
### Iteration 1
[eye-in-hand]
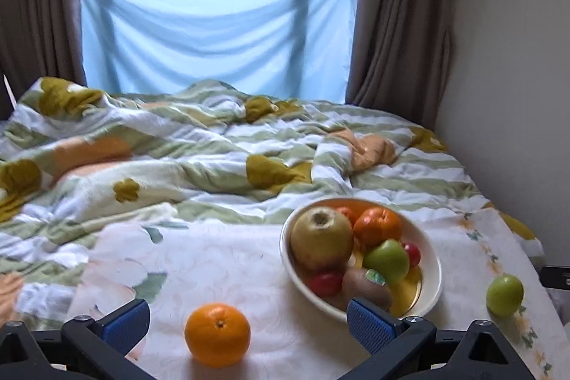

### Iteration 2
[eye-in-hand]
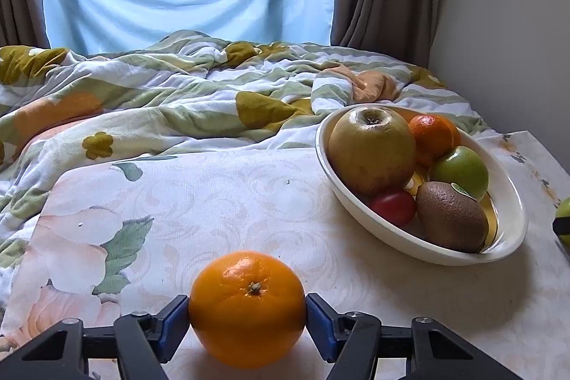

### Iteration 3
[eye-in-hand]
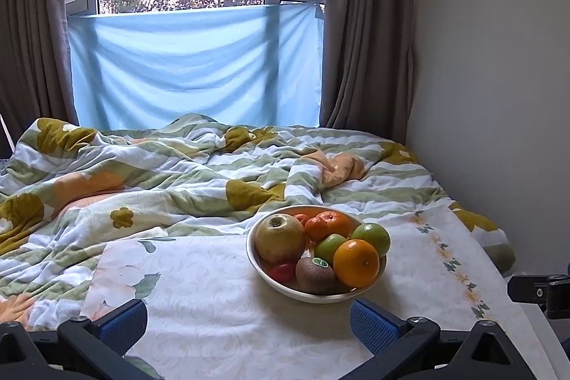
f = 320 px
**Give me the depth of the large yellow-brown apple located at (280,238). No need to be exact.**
41 centimetres

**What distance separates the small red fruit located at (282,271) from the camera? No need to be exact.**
40 centimetres

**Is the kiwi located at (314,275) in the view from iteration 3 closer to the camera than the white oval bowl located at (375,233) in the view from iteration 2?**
No

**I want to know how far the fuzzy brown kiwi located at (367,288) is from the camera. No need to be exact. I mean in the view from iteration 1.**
28 centimetres

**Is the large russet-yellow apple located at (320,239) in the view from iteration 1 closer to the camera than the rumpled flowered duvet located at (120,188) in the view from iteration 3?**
Yes

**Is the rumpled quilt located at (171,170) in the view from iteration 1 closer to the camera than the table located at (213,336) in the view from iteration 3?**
No

